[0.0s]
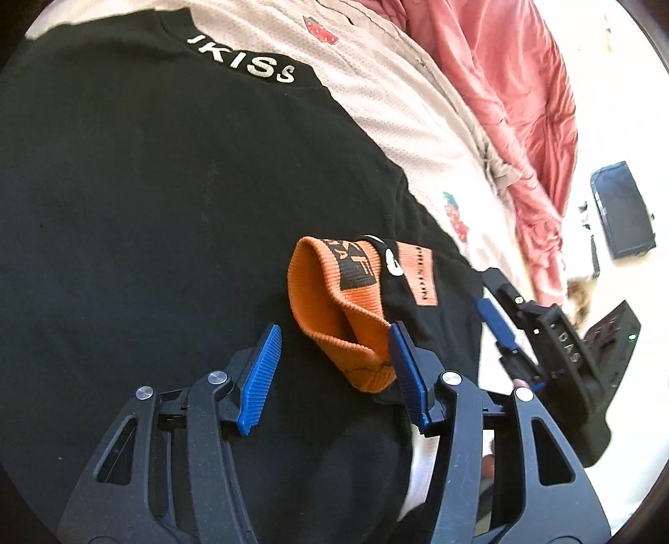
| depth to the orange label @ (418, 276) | 187 mm |
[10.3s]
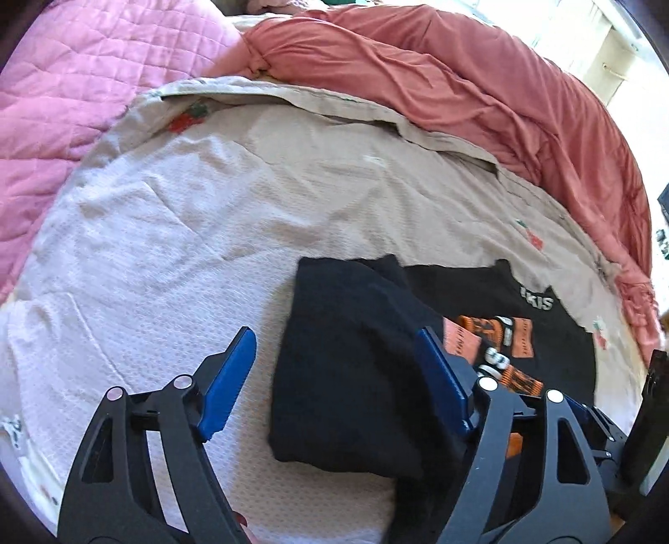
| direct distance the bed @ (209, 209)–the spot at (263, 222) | 52 mm |
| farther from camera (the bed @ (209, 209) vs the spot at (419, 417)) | the bed @ (209, 209) |
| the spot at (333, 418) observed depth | 120 mm |
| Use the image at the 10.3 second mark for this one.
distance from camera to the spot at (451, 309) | 213 mm |
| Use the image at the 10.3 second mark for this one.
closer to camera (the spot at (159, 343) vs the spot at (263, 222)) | the spot at (159, 343) |
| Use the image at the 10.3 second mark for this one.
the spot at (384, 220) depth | 263 mm |
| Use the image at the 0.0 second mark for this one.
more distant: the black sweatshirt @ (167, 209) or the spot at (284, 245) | the spot at (284, 245) |
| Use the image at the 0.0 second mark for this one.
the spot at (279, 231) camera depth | 134 mm |
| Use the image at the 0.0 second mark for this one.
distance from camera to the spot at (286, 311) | 127 mm |
